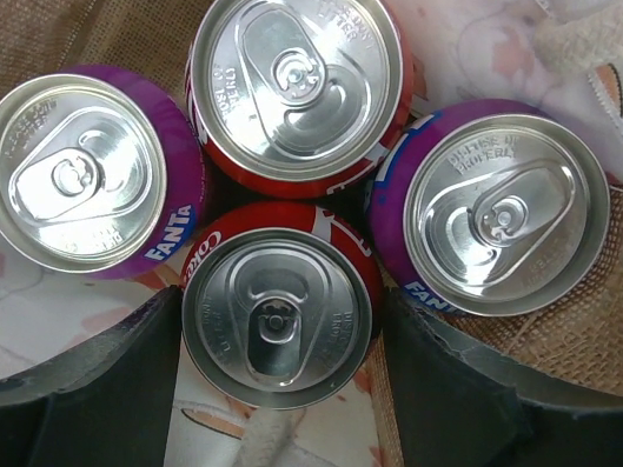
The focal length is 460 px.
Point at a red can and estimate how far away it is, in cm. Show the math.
Pixel: (283, 298)
Opposite edges: (279, 407), (286, 202)
Size in pixels = √((286 − 279)² + (407 − 202)²) = 205 px
Actual size ≈ 6.0 cm
Depth = focal length × actual size ÷ size in pixels = 460 × 6.0 ÷ 205 = 13.5 cm
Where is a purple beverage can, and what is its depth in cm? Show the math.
Pixel: (94, 174)
Opposite edges: (58, 74), (125, 276)
Size in pixels = √((125 − 58)² + (276 − 74)²) = 213 px
Actual size ≈ 5.7 cm
Depth = focal length × actual size ÷ size in pixels = 460 × 5.7 ÷ 213 = 12.3 cm
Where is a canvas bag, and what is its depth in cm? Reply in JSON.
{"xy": [574, 339], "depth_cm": 13.2}
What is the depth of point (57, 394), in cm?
6.6
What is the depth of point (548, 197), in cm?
12.1
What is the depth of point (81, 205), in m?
0.12
